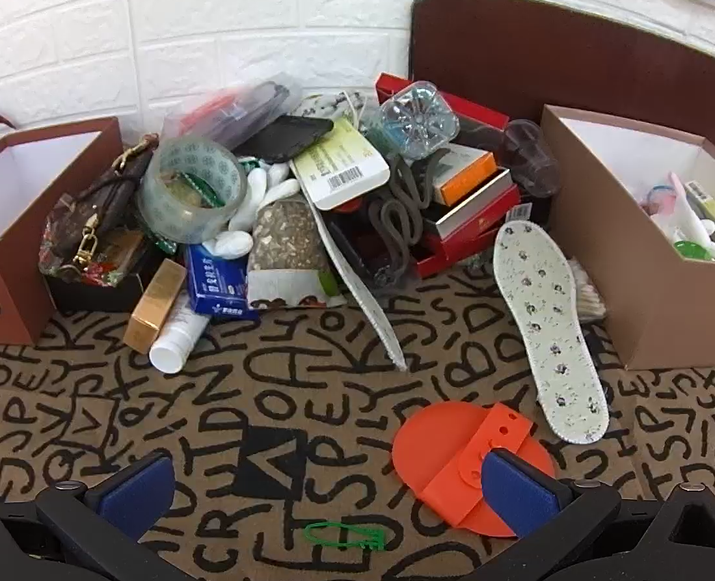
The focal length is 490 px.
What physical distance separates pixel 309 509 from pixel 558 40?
549mm

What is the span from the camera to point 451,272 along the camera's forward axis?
460mm

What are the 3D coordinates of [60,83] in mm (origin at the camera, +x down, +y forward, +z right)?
(-278, 500, -372)

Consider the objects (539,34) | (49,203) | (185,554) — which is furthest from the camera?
(539,34)

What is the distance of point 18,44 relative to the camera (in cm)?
45.4

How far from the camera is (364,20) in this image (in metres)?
0.49

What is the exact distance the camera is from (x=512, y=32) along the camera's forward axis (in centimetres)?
48.4

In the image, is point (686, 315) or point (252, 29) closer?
point (686, 315)

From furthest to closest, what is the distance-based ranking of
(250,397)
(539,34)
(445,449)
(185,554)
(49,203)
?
(539,34) > (49,203) > (250,397) > (445,449) > (185,554)

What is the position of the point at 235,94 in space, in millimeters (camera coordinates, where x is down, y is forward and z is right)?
(-212, 477, -126)

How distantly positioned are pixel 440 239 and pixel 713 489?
31.0 centimetres

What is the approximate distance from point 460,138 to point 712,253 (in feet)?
0.93

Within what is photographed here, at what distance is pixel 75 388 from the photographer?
337mm

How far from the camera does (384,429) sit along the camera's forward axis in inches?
12.70

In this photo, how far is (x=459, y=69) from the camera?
517 mm

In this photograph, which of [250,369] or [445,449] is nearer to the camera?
[445,449]

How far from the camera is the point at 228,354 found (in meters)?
0.37

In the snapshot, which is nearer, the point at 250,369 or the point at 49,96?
the point at 250,369

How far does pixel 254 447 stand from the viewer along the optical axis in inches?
12.05

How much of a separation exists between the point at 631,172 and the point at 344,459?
0.54 m

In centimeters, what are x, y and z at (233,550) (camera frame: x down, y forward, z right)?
(15.1, 24.8, -7.2)

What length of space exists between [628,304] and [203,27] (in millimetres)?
523

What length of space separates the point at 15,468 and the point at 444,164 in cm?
44.7
